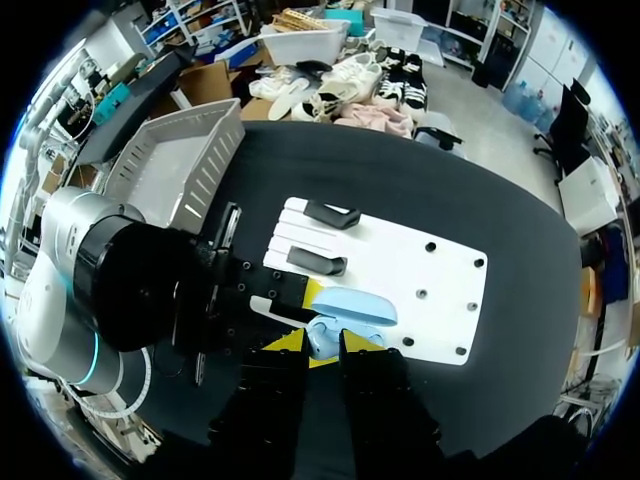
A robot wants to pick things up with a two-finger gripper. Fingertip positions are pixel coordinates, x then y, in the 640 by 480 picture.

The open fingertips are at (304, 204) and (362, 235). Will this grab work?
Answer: Yes

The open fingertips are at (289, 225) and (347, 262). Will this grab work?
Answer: No

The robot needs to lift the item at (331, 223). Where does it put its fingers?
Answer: [[327, 235], [337, 205]]

